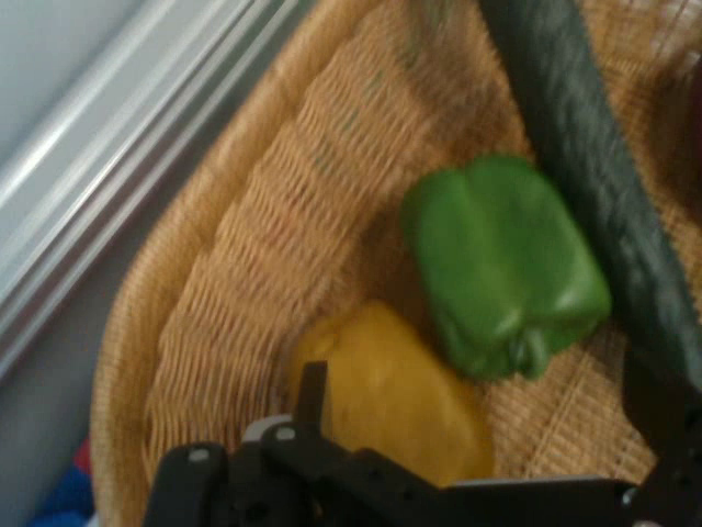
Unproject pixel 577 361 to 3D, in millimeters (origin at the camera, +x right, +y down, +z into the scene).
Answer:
(94, 42, 280)

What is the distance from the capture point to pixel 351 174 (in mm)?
310

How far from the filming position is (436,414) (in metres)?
0.231

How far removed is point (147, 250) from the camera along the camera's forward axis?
0.786 feet

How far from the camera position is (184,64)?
0.398 metres

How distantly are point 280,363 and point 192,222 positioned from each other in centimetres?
7.6

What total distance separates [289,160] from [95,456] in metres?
0.139

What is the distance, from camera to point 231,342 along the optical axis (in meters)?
0.280

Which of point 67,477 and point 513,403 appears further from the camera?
point 67,477

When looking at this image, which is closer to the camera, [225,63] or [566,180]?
[566,180]

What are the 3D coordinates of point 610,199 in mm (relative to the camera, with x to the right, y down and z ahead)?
(95, -23, 246)

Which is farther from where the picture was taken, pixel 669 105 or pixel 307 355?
pixel 669 105

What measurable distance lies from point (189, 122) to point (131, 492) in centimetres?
25.5

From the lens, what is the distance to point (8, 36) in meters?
0.367

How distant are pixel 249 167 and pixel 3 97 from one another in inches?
7.77

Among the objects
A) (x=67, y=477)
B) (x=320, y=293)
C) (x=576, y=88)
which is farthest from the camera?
(x=67, y=477)

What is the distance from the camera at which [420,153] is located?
31.5 cm

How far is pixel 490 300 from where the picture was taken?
23.0cm

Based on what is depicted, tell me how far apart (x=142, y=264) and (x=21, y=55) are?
0.212 m

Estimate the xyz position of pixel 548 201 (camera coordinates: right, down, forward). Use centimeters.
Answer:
(7.1, -2.2, 23.8)

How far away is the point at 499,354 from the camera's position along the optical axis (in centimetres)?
24.0

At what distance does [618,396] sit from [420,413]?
95 mm

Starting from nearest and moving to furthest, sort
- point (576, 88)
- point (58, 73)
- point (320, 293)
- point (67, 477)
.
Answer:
point (576, 88)
point (320, 293)
point (58, 73)
point (67, 477)
